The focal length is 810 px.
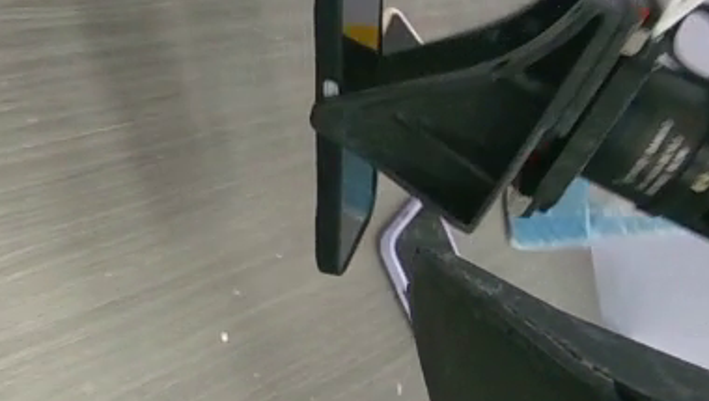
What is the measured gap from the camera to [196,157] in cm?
49.4

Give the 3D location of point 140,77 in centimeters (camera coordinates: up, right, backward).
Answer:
(7.3, -12.6, -46.2)

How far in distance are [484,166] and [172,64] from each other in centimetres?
23.1

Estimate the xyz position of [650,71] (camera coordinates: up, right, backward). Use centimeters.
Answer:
(4.7, 10.4, -31.6)

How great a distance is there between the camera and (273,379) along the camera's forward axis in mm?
537

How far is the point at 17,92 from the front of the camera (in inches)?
15.65

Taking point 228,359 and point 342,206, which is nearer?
point 342,206

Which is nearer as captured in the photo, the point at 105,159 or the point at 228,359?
the point at 105,159

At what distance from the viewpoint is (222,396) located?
50.1cm

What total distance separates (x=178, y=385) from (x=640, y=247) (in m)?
0.609

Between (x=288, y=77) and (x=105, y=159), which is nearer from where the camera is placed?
(x=105, y=159)

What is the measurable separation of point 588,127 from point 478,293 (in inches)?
8.53

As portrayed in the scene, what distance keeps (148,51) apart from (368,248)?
238 mm

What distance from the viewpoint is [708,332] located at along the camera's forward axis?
3.016 ft

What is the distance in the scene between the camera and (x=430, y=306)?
14.2 cm

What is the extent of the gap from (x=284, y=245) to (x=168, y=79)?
0.468ft

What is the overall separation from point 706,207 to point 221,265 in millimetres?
274

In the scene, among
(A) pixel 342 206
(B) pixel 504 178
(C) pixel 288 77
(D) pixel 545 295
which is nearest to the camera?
(B) pixel 504 178

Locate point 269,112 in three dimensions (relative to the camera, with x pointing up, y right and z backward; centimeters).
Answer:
(6.0, -5.8, -54.7)

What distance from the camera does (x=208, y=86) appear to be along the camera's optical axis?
0.504 metres

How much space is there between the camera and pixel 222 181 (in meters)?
0.510

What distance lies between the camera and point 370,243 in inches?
24.61

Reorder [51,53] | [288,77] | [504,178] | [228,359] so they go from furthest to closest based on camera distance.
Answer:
[288,77], [228,359], [51,53], [504,178]
